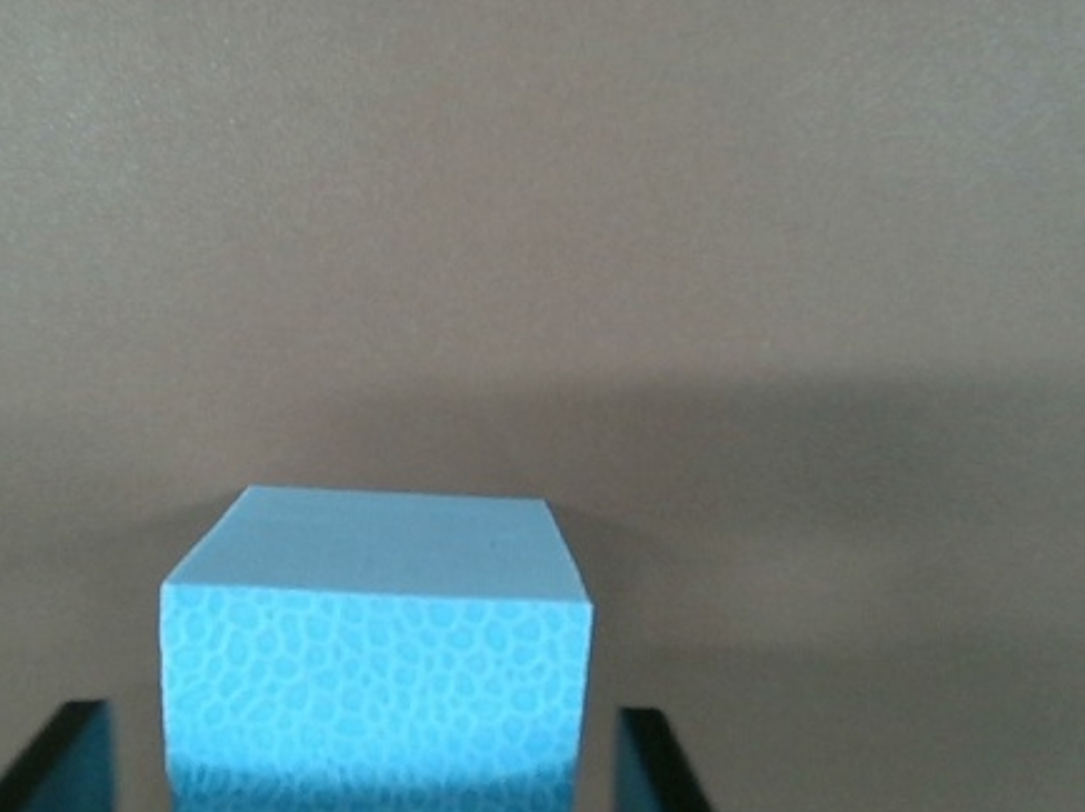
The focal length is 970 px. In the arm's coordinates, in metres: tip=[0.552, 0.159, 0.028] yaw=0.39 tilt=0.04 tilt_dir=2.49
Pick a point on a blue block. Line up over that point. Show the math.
Blue block: at (378, 658)
Going straight down, the gripper lands at: (372, 738)
Error right in the image: about 0.004 m
Error up in the image: about 0.025 m
Image right, in the arm's axes = (cos(yaw), sin(yaw)) = (cos(0.39), sin(0.39)) = (0.925, 0.380)
Image up, in the arm's axes = (-sin(yaw), cos(yaw)) = (-0.380, 0.925)
Move = error right * image right + error up * image up = 0.004 * (0.925, 0.380) + 0.025 * (-0.380, 0.925) = (-0.006, 0.025) m
Goal = tip + move = (0.552, 0.159) + (-0.006, 0.025) = (0.546, 0.184) m
Distance to move = sqrt((-0.006)^2 + 0.025^2) = 0.026 m
Already lined up (within 0.02 m)? 0.026 >= 0.02, so no
